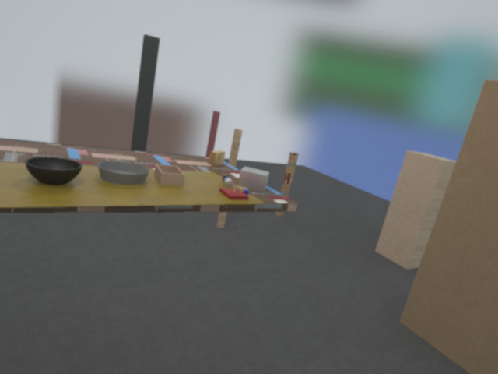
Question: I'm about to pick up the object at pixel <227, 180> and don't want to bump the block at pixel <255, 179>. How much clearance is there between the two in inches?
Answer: 1.0

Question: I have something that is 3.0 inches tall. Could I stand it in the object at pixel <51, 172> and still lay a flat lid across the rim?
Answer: No

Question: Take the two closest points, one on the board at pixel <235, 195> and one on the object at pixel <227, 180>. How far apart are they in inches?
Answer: 1.6

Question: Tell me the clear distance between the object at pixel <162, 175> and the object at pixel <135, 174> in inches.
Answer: 1.1

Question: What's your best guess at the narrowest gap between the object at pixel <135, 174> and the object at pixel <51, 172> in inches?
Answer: 2.0

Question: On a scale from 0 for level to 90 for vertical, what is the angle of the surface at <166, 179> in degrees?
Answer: 90

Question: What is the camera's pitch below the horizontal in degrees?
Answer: 14

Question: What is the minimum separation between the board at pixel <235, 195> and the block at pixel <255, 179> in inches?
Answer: 3.1

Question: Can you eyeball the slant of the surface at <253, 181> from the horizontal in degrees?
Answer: 90

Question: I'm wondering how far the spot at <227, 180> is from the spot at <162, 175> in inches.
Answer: 8.0

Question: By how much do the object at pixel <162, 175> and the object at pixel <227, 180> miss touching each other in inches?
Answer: 5.3

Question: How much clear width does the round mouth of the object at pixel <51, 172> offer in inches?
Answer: 4.0

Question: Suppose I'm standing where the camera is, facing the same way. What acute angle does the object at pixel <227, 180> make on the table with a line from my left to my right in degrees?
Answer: 75

